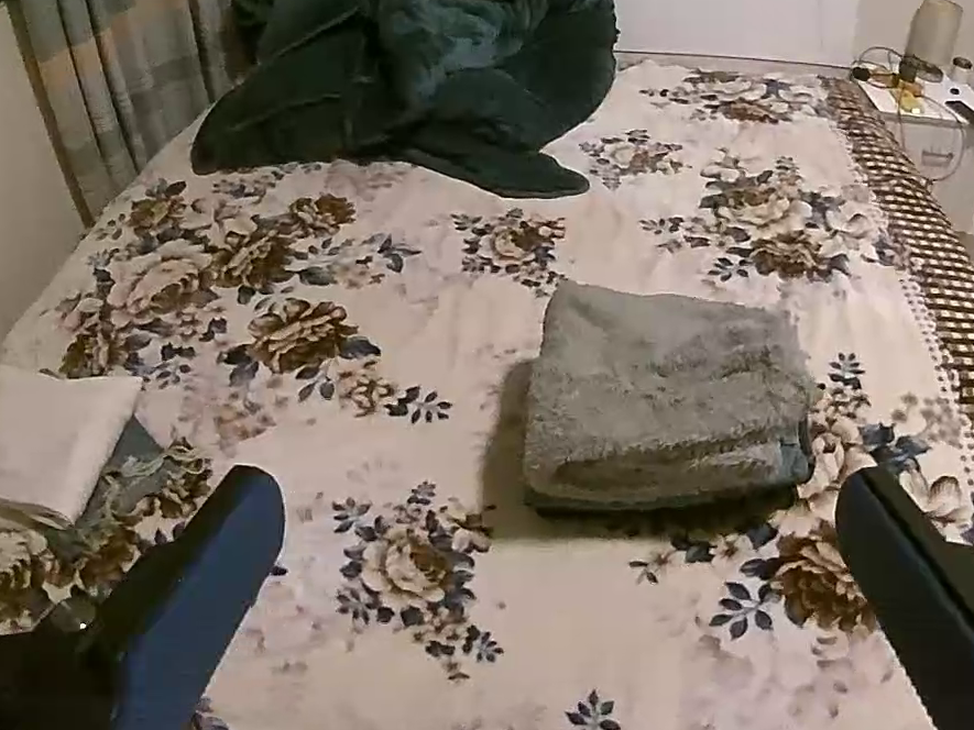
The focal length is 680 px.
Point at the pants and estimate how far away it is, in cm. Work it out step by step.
Location: (667, 396)
Endpoints: (527, 394), (806, 418)
Size in the image = √((806 - 527)² + (418 - 394)²) = 280 px
True size ≈ 28.4 cm
Distance from the camera = focal length · true size / size in the image = 680 · 28.4 / 280 = 69.0 cm
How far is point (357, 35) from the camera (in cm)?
133.2
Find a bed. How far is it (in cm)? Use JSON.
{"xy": [441, 715], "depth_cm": 57.2}
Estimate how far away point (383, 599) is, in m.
0.66
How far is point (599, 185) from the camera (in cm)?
129.4
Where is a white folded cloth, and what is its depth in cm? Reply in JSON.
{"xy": [56, 440], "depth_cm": 71.2}
